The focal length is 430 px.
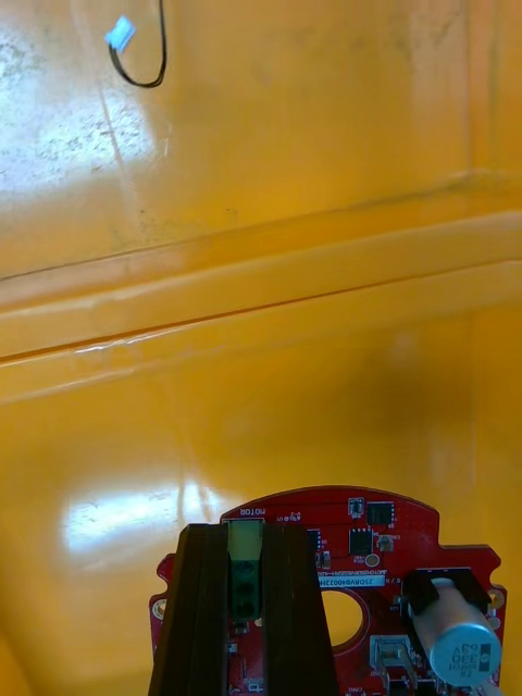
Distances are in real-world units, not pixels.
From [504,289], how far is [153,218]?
5.53 inches

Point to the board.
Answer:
(363, 538)

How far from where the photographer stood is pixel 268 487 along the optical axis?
239 millimetres

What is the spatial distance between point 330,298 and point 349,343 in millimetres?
81

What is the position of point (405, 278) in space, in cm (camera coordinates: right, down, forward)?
(4.9, -1.9, 13.5)

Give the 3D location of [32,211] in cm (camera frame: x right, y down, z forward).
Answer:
(-9.6, -5.5, 18.6)

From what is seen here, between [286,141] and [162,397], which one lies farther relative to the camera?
[162,397]

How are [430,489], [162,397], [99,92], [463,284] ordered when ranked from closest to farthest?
[463,284], [99,92], [162,397], [430,489]

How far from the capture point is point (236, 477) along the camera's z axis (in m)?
0.235

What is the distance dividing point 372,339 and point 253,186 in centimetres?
9.3

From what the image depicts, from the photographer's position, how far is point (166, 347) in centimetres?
14.0

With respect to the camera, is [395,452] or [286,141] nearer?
[286,141]

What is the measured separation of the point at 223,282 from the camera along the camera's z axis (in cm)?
13.4

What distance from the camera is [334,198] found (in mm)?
189

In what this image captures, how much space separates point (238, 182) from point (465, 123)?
101 mm

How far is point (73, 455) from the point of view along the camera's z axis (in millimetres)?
226

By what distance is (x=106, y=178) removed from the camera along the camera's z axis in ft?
0.601

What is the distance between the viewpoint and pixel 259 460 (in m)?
0.232
